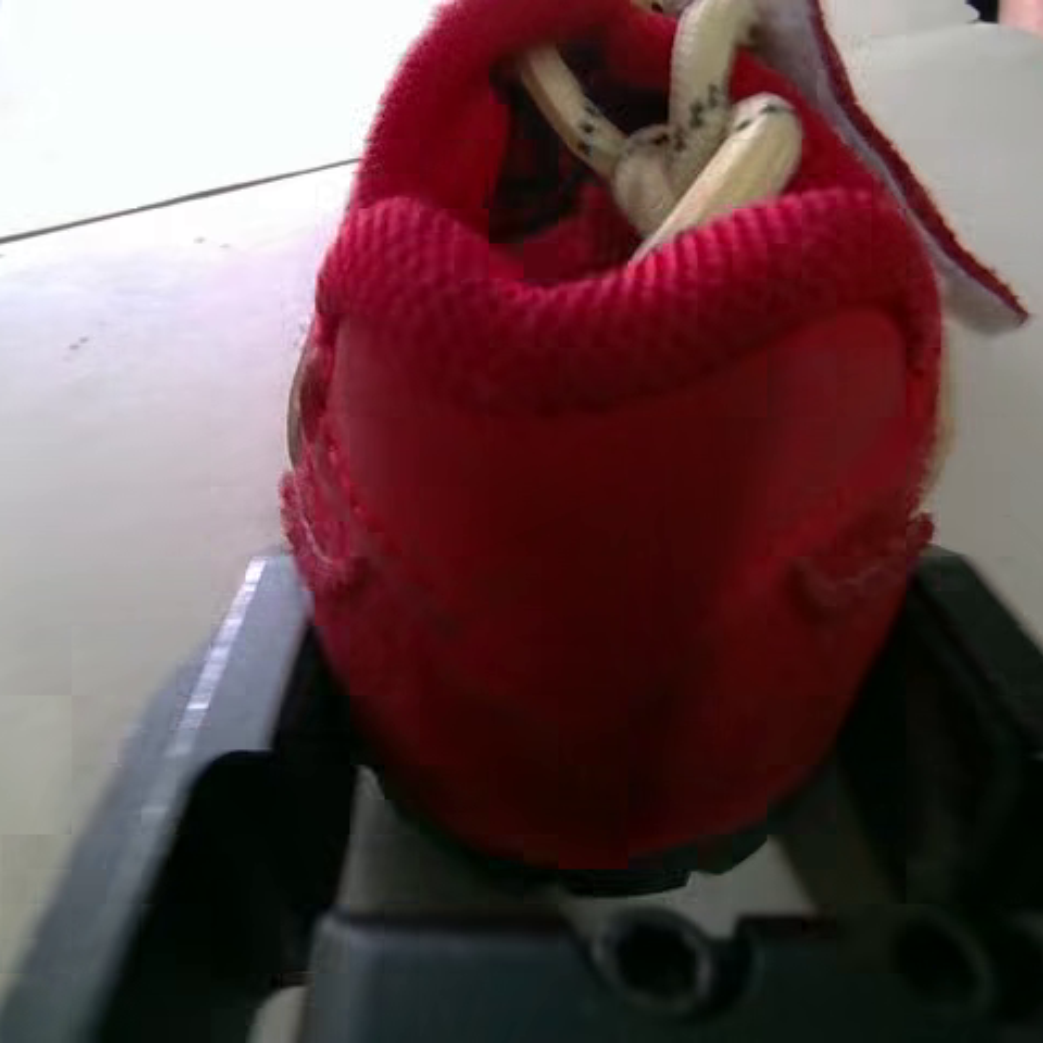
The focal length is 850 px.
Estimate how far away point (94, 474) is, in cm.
12.1
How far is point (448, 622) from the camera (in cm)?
6.2
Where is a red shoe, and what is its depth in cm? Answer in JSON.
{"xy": [607, 526], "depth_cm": 5.7}
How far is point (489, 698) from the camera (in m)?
0.064
